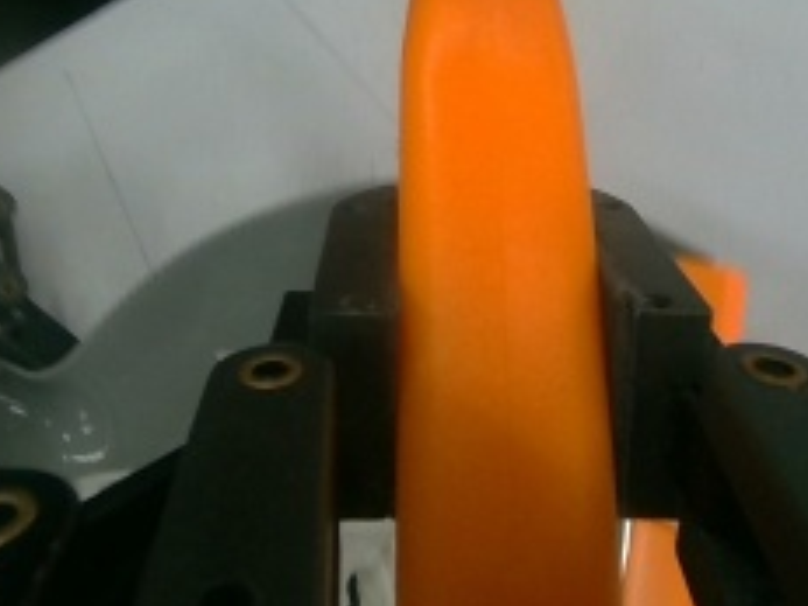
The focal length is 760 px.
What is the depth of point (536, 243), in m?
0.085
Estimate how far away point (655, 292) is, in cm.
7.9
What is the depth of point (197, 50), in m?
0.301
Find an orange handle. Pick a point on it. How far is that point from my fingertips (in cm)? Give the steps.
Where the fingertips would meet: pixel (467, 264), depth ≈ 11.2 cm
Orange handle: pixel (508, 548), depth ≈ 7.4 cm
Ahead = object depth - fingertip depth = 7.4 - 11.2 = -3.8 cm
Right of the fingertips ≈ 0.1 cm
Down from the fingertips ≈ 2.5 cm
Distance = √(ahead² + right² + down²) = √((-3.8)² + 0.1² + 2.5²) = 4.5 cm
